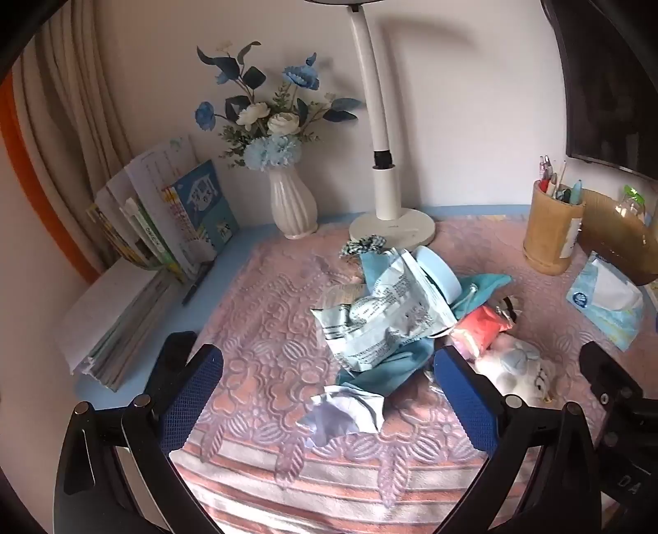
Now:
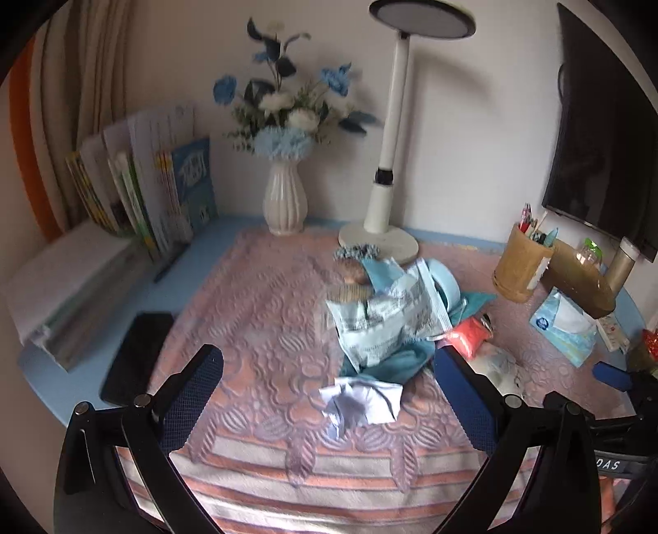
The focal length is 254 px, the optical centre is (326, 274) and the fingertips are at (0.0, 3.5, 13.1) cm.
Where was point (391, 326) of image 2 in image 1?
[372, 331]
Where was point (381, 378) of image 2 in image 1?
[369, 385]
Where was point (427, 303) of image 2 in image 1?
[420, 298]
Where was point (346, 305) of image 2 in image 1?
[327, 312]
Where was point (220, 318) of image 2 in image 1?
[233, 333]
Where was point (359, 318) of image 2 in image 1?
[342, 324]
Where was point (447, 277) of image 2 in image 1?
[438, 265]
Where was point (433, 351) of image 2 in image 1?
[432, 351]
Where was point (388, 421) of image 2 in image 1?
[372, 431]
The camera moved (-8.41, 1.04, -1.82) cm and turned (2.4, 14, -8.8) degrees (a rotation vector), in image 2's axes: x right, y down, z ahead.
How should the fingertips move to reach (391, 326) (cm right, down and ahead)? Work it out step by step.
Match in image 1: (372, 331)
Lens distortion: small
With the camera's turn undone = (372, 331) rotated by (-2.4, -14, 8.8) degrees = (300, 343)
Disparity in x = 300 - 391 = -91 px
Pixels from centre = 300 - 326 = -26 px
Depth = (focal length * move right - pixels from centre * move ahead) / disparity = (254 * (-8.41) - (-26) * (-1.82)) / (-91) = (-2136.14 - 47.32) / (-91) = -2183.46 / (-91) = 24.0 cm
Right of the camera: about 6.5 cm
Down from the camera: about 5.2 cm
From the fingertips = (right, down, depth) - fingertips = (6.5, 5.2, 24.0) - (0.0, 3.5, 13.1) = (6.5, 1.7, 10.9) cm
Between the fingers? no
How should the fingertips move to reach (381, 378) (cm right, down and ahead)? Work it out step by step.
Match in image 1: (369, 385)
Lens distortion: small
With the camera's turn undone = (369, 385) rotated by (-2.4, -14, 8.8) degrees = (288, 398)
Disparity in x = 288 - 381 = -93 px
Pixels from centre = 288 - 326 = -38 px
Depth = (focal length * move right - pixels from centre * move ahead) / disparity = (254 * (-8.41) - (-38) * (-1.82)) / (-93) = (-2136.14 - 69.16) / (-93) = -2205.3 / (-93) = 23.7 cm
Right of the camera: about 5.6 cm
Down from the camera: about 10.6 cm
From the fingertips = (right, down, depth) - fingertips = (5.6, 10.6, 23.7) - (0.0, 3.5, 13.1) = (5.6, 7.1, 10.6) cm
Between the fingers? no
